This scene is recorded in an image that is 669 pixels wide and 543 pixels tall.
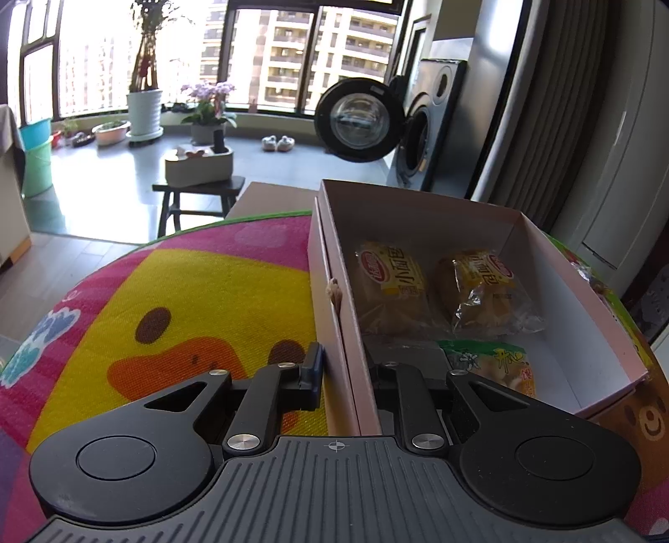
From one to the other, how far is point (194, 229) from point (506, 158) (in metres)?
0.809

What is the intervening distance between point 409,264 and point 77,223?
4.993ft

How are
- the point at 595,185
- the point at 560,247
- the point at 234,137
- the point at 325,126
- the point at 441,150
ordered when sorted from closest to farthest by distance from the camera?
the point at 560,247 → the point at 595,185 → the point at 441,150 → the point at 325,126 → the point at 234,137

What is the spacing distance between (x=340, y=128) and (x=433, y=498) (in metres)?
1.770

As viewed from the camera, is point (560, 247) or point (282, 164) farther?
point (282, 164)

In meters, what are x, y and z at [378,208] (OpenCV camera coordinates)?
(0.034, -0.051, 0.233)

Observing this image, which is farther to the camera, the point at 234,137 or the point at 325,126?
the point at 234,137

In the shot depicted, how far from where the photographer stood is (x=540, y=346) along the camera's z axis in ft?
0.711

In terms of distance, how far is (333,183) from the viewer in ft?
0.694

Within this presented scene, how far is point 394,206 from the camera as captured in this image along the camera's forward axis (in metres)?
0.236

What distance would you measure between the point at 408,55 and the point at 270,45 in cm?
106.2

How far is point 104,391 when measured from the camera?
128 mm

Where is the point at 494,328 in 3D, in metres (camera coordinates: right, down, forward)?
(0.115, 0.038, 0.201)

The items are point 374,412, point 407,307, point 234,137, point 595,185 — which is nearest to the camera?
point 374,412

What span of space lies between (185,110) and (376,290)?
8.402 feet

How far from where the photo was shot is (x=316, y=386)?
9.3 centimetres

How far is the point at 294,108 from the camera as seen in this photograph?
2276 mm

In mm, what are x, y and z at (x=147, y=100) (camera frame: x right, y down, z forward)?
(-1361, -1275, 1709)

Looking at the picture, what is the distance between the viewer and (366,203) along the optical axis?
0.227 m

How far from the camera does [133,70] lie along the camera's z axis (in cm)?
157.8

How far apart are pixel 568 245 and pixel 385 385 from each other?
930 millimetres

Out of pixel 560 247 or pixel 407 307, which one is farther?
pixel 560 247

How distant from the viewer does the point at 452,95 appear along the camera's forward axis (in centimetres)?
99.0
